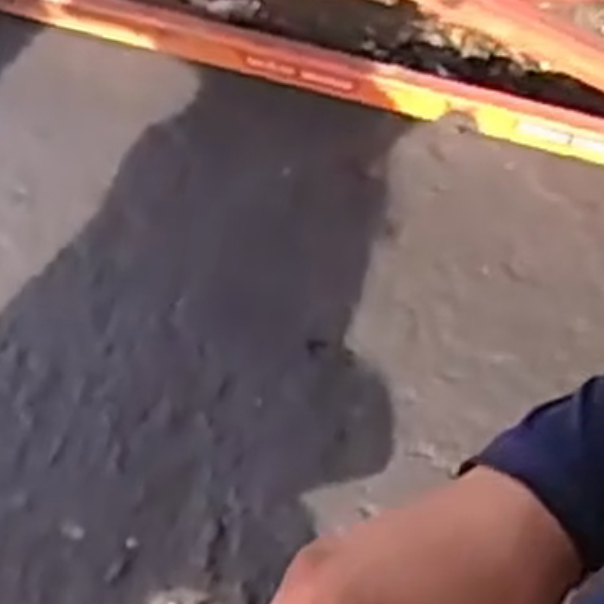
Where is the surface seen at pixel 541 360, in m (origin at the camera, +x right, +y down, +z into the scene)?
(0.312, 0.078, 1.662)

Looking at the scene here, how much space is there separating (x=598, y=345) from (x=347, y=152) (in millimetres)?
458

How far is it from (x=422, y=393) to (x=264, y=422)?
20.7 cm

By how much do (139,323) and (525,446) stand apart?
47.59 inches

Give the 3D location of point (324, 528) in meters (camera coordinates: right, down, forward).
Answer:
(0.028, 0.281, 1.553)

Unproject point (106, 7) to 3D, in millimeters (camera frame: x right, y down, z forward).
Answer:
(-279, -419, 1805)

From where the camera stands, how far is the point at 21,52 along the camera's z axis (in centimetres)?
181.2

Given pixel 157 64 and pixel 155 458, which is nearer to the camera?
pixel 155 458

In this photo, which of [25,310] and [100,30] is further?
[100,30]

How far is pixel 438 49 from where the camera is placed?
6.228ft

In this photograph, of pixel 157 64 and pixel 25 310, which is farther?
pixel 157 64

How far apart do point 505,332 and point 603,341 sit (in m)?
0.13

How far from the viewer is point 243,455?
5.165ft

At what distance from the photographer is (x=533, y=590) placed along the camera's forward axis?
0.41m

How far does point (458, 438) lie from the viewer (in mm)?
1557

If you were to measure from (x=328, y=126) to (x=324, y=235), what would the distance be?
0.19 meters

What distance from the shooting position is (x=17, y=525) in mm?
1510

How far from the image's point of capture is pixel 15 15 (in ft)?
6.01

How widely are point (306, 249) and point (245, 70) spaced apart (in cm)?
28.6

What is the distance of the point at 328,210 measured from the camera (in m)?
1.78

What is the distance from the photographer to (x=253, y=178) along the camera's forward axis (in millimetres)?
1766
